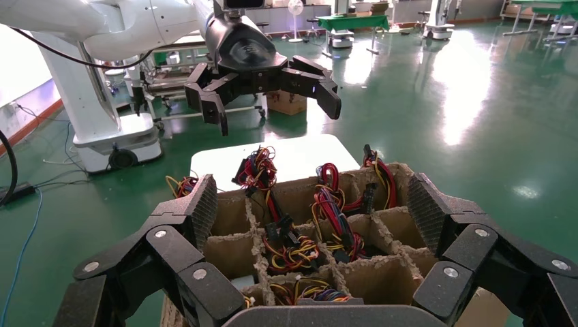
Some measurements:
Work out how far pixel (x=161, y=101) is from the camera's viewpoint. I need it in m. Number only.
3.707
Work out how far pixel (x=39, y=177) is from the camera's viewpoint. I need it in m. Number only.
2.382
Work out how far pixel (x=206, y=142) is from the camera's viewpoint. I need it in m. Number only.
2.823
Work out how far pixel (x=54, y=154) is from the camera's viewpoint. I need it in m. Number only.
2.708
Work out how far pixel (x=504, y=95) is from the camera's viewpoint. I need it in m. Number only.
3.631
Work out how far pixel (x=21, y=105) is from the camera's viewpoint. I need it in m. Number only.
3.285
